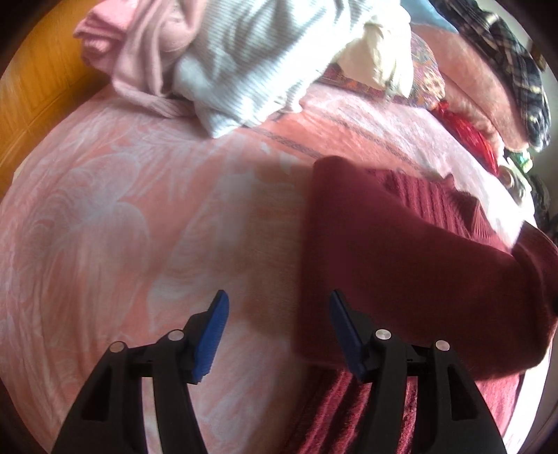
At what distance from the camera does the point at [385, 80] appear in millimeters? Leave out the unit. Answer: 226
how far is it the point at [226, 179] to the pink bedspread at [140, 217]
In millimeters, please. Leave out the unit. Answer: 97
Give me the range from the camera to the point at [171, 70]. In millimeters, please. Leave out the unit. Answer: 219
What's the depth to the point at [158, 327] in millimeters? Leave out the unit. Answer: 135
